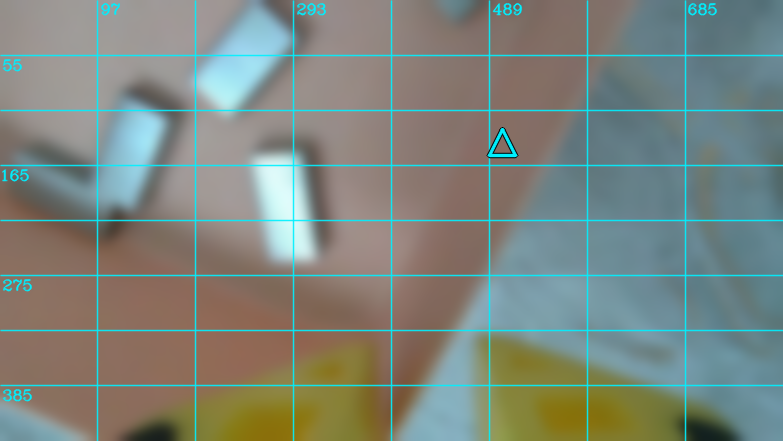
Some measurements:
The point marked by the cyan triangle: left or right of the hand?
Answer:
right
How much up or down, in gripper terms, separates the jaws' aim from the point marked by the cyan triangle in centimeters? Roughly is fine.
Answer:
3 up
